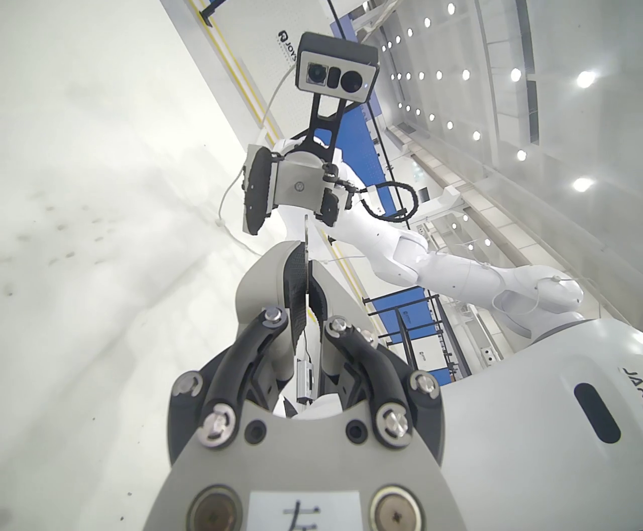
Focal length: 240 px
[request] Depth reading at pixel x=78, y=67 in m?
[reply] 0.234
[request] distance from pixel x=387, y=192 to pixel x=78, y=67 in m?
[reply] 3.180
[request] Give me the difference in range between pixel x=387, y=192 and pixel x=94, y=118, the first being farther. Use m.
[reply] 2.837
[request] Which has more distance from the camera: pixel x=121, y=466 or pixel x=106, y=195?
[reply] pixel x=106, y=195
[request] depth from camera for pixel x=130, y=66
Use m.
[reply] 0.308
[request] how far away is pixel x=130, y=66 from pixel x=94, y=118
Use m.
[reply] 0.137
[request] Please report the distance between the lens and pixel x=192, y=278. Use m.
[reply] 0.313
